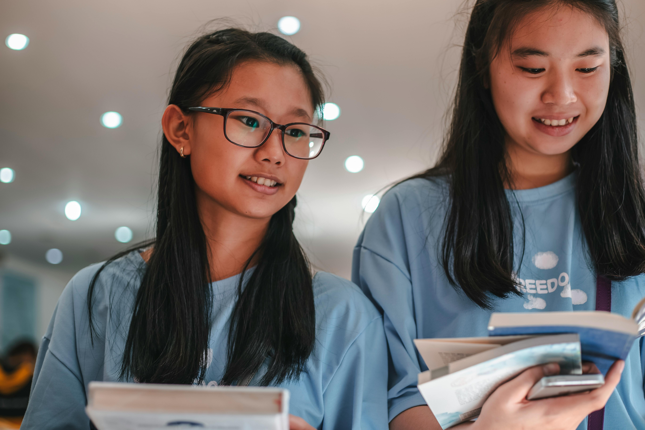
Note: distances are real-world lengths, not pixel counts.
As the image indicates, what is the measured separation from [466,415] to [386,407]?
0.30 meters

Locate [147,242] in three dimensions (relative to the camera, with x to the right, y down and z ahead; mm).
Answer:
(-470, 73, 1390)

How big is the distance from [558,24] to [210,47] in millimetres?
794

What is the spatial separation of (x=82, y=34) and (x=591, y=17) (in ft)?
5.83

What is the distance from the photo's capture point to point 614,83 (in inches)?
50.4

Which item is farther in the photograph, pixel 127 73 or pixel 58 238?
pixel 58 238

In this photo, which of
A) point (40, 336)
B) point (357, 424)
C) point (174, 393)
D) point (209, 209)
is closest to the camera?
point (174, 393)

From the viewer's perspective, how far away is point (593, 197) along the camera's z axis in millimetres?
1242

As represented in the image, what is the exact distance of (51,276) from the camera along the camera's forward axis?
12.3 feet

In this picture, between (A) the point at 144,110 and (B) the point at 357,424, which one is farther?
(A) the point at 144,110

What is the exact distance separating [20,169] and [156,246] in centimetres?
173

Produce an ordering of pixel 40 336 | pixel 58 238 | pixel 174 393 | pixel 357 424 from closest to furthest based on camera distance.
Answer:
pixel 174 393
pixel 357 424
pixel 58 238
pixel 40 336

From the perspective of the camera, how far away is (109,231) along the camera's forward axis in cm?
292

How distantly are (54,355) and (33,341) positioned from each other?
2.98m

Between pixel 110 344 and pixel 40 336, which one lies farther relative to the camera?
pixel 40 336

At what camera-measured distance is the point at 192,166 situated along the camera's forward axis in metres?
1.25

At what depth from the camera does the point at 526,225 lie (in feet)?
4.14

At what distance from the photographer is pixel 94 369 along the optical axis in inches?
45.5

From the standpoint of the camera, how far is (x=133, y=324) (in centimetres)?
116

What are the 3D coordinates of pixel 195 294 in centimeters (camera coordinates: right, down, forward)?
(-29, 18, 117)

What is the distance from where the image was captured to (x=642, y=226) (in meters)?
1.21

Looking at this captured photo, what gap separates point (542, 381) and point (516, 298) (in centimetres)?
49

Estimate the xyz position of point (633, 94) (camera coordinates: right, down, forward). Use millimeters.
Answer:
(1013, -391, 1687)
